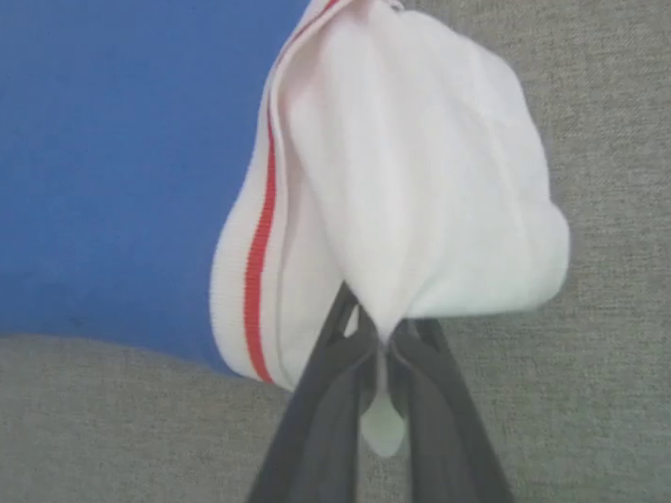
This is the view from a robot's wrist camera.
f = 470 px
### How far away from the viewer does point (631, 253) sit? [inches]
4.4 in.

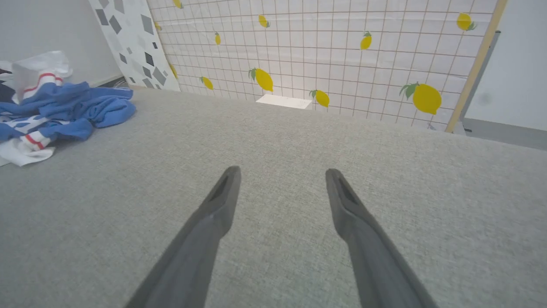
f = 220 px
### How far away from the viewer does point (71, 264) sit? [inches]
5.7 in.

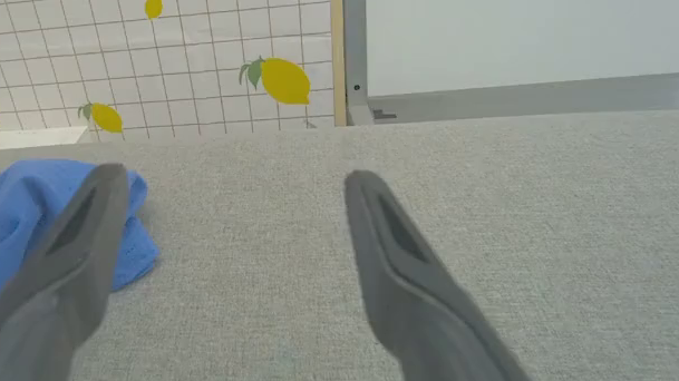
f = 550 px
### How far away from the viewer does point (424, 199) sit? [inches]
13.8 in.

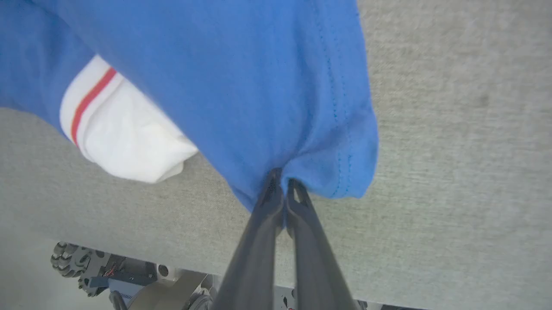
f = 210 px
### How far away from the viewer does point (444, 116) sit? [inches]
3.8 in.

